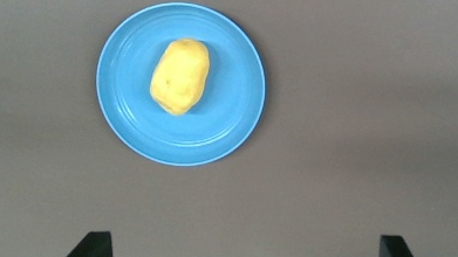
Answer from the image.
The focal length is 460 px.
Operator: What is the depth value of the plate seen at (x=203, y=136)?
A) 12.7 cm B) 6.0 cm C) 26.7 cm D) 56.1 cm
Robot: D
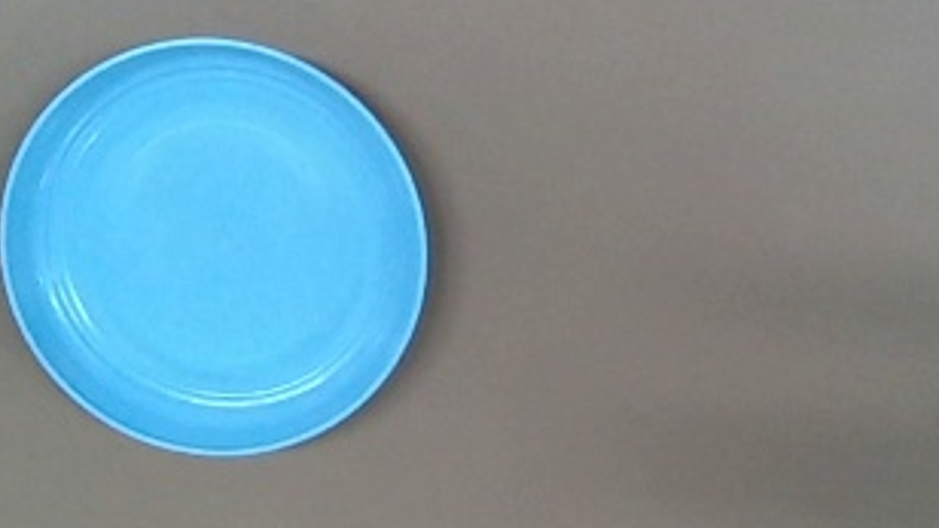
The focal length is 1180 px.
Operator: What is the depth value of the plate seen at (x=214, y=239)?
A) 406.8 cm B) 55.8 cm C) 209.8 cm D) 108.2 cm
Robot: B
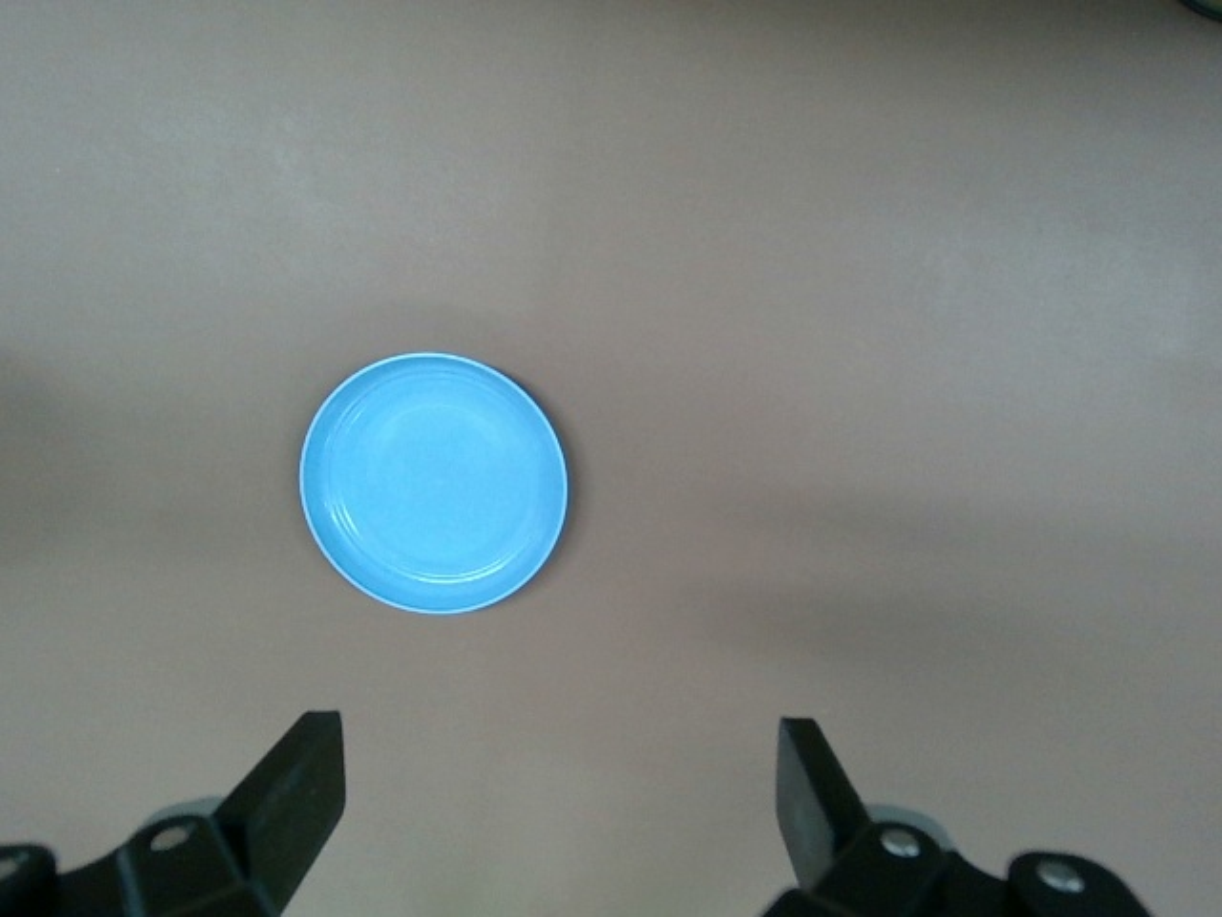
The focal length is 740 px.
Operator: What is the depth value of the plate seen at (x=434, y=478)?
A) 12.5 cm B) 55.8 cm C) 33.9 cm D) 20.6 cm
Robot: B
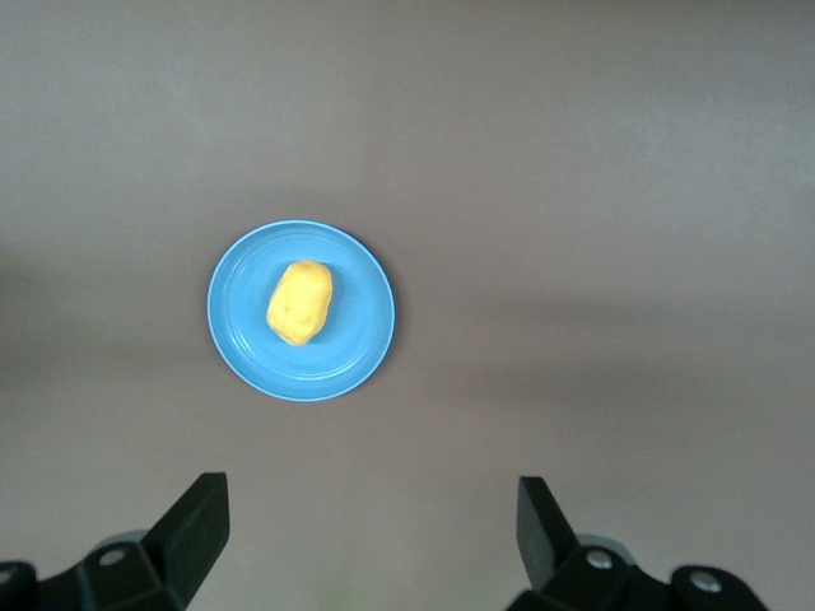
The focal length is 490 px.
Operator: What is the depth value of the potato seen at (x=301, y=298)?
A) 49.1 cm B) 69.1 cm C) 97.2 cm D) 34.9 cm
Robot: A
